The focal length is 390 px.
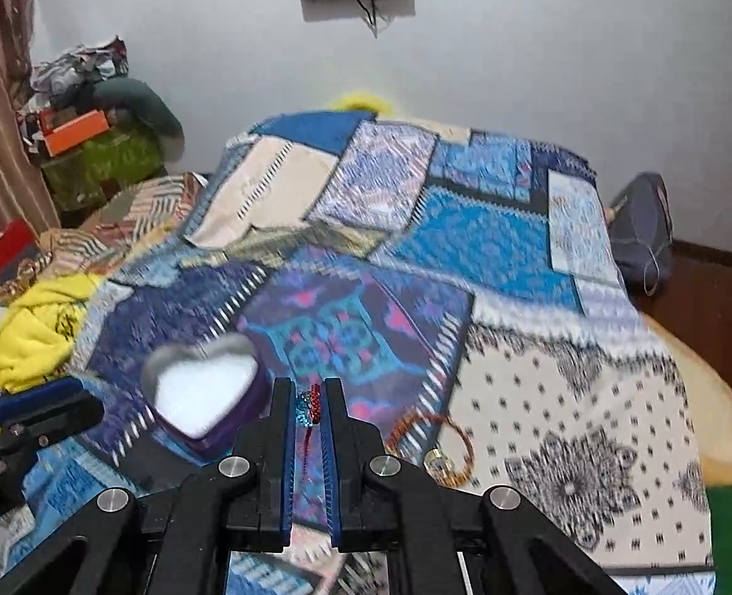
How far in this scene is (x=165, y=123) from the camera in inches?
56.83

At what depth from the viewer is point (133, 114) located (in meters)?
1.31

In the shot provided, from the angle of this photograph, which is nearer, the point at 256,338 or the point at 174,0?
the point at 256,338

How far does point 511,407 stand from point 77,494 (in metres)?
0.35

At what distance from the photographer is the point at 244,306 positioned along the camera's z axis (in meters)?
0.35

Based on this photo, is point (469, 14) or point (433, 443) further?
point (469, 14)

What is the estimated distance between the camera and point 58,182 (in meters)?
1.28

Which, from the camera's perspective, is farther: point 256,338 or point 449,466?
point 256,338

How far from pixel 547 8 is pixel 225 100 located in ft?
4.42

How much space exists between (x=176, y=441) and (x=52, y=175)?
68.47 inches

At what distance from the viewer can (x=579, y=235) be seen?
574mm

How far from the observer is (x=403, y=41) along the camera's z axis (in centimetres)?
116.7

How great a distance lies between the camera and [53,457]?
241 millimetres

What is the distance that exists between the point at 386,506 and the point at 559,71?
1504 millimetres

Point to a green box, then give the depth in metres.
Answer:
(99, 157), 1.238 metres

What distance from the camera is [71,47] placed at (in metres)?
1.26

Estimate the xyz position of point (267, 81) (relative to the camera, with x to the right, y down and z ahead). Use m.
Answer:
(-0.366, -0.872, 1.352)

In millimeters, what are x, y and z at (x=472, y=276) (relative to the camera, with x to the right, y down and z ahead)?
(132, -25, 463)
